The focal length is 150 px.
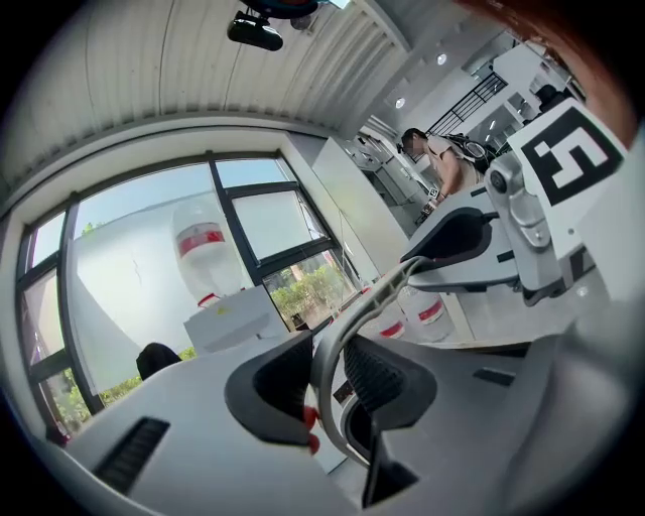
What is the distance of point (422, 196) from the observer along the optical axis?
1.880 m

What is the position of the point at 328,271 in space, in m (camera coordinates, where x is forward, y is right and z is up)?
(1.579, 0.038, -0.166)

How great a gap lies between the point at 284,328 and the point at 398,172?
1.490 meters

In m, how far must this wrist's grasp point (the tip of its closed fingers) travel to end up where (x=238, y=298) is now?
0.463

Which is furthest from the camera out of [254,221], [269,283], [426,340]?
[254,221]

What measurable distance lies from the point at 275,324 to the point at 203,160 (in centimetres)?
191.3

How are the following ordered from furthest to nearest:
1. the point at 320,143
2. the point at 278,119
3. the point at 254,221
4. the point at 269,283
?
the point at 320,143 > the point at 278,119 > the point at 254,221 > the point at 269,283

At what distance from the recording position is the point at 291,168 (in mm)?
1785

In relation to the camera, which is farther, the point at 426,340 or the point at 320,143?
the point at 320,143

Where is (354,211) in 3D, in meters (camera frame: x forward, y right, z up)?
(1.355, 0.275, 0.412)

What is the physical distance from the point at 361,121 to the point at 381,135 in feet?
16.659

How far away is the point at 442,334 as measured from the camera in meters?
0.759

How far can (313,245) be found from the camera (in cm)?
150.7

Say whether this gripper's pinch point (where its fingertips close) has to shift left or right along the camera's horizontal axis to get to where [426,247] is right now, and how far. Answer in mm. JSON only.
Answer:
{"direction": "right", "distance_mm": 97}

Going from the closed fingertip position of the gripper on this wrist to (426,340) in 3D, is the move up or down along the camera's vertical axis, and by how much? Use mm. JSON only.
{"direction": "down", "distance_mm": 500}

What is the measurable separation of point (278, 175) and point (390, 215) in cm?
149.0

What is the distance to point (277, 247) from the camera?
1.352 m

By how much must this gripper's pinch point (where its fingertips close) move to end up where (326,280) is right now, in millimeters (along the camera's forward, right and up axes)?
(1408, 8, -199)

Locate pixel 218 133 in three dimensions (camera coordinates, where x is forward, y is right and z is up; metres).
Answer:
(1.163, -1.136, 1.311)

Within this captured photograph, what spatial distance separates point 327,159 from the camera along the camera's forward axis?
1359 millimetres

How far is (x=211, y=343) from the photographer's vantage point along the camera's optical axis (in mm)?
362

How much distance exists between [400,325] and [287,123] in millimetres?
2531

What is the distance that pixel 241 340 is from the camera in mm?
411

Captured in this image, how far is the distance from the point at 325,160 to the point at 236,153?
3.756 ft

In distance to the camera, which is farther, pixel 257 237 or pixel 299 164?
pixel 299 164

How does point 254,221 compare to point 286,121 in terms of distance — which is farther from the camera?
point 286,121

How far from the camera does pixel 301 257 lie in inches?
54.82
